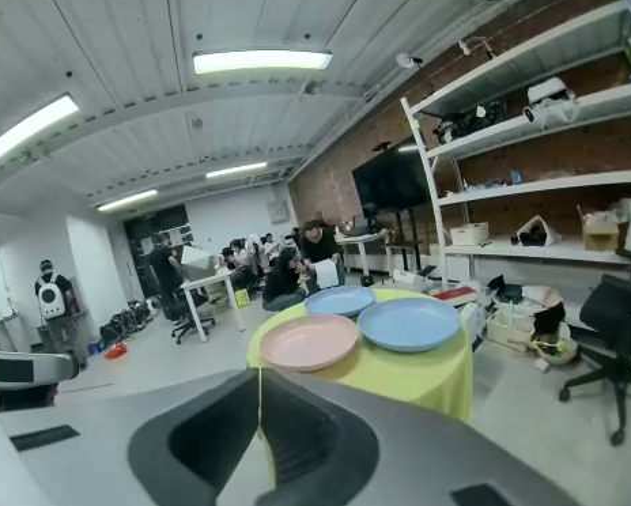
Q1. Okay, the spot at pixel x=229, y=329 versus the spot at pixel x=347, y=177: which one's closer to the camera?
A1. spot at pixel x=229, y=329

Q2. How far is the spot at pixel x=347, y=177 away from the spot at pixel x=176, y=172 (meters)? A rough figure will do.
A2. 3.2

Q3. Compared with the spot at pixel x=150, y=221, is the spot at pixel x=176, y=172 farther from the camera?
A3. No.

